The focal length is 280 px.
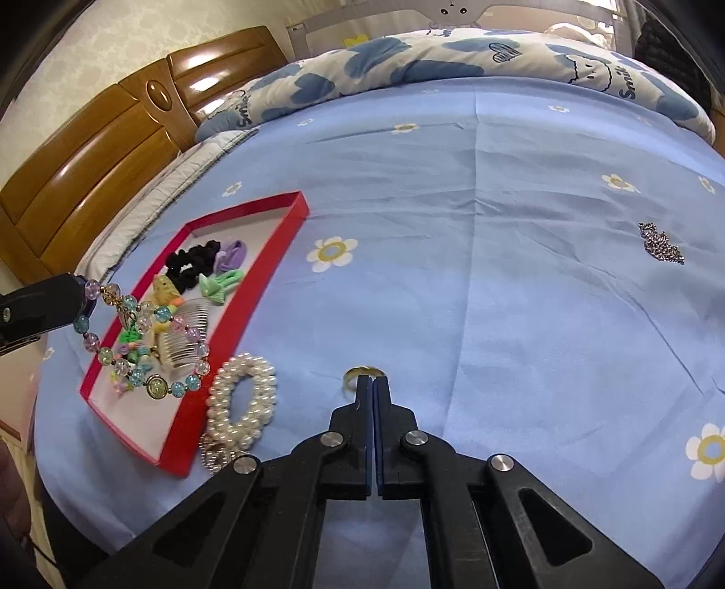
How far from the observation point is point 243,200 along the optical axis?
378mm

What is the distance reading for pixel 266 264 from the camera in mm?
222

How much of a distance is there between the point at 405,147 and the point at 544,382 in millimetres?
333

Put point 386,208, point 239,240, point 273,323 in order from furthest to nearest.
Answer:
point 239,240 → point 386,208 → point 273,323

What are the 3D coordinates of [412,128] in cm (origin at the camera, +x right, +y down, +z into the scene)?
(6.9, -28.9, 37.0)

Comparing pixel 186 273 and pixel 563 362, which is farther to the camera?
pixel 186 273

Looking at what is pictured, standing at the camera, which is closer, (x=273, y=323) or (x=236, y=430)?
(x=236, y=430)

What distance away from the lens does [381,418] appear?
91 millimetres

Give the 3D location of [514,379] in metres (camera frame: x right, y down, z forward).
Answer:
(0.076, 0.036, 0.128)

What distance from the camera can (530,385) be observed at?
123mm

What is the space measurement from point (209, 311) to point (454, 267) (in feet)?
0.683

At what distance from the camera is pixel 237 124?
737 mm

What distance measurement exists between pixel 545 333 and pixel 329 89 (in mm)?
900

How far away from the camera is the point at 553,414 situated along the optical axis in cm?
10.9

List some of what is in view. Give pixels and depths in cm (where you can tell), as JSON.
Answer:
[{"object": "pearl bracelet", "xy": [242, 398]}, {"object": "gold ring", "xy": [355, 374]}, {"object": "red tray", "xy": [181, 417], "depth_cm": 13.3}]

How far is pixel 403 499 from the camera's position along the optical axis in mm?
66

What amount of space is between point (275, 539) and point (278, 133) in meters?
0.771

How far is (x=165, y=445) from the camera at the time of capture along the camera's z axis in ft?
0.386
